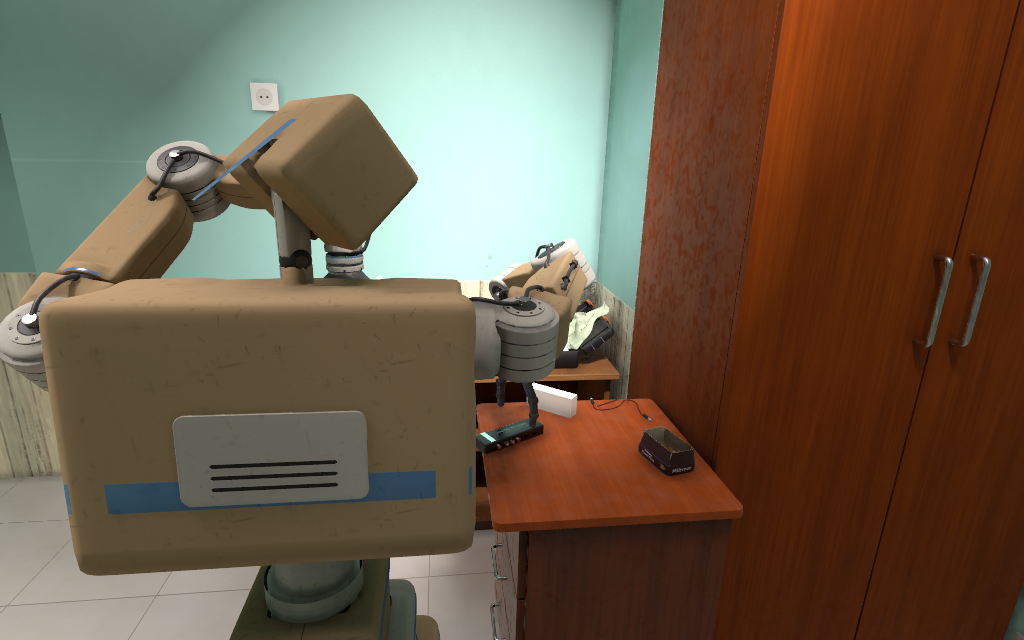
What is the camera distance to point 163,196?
76.2 centimetres

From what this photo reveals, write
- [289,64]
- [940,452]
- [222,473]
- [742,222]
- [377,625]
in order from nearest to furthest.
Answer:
[222,473]
[377,625]
[742,222]
[940,452]
[289,64]

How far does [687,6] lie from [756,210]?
23.69 inches

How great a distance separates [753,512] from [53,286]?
1.32 meters

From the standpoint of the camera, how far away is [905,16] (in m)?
0.97

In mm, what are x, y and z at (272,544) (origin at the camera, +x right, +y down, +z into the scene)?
(-259, 243, 596)

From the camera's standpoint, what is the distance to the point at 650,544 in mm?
1076

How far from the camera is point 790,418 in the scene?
3.889 feet

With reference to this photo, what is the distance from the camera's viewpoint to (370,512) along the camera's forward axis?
60.3 centimetres

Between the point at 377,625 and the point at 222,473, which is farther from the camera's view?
the point at 377,625

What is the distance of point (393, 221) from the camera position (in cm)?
194.1

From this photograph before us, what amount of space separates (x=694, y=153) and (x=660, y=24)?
1.445 ft

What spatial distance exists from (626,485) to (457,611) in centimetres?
80.6

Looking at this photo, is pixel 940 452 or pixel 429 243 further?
pixel 429 243

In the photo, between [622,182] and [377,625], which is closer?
[377,625]

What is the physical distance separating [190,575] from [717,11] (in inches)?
82.82

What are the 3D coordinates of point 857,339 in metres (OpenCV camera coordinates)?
(0.720, 0.041, 1.149)

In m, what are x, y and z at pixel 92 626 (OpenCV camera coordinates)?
(-1.155, 0.844, 1.519)

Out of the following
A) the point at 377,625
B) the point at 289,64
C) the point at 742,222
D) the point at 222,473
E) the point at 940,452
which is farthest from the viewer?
the point at 289,64

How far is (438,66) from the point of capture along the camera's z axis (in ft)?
5.96

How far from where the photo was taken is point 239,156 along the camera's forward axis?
2.090ft

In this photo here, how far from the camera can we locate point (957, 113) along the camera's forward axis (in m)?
1.03

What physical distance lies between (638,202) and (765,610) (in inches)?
44.22
